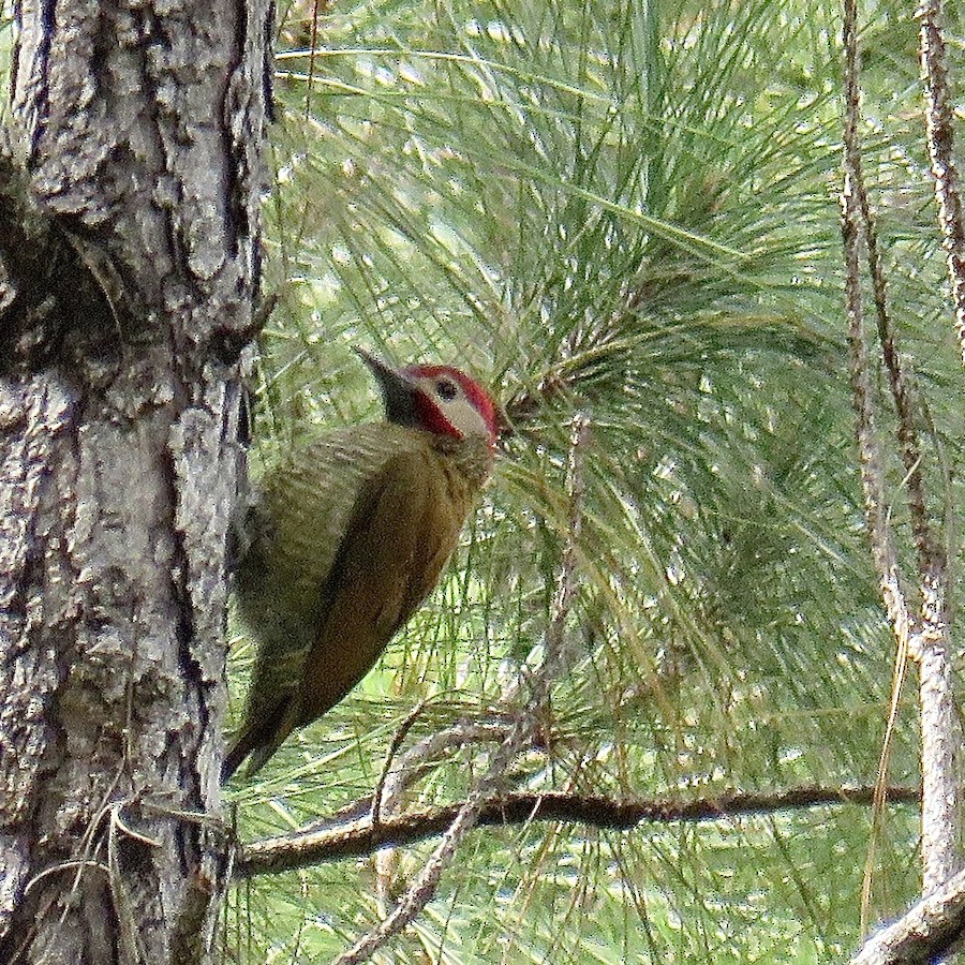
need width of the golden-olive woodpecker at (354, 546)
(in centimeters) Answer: Roughly 9.0 cm.
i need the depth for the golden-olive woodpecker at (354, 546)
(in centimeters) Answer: Roughly 115.1 cm.
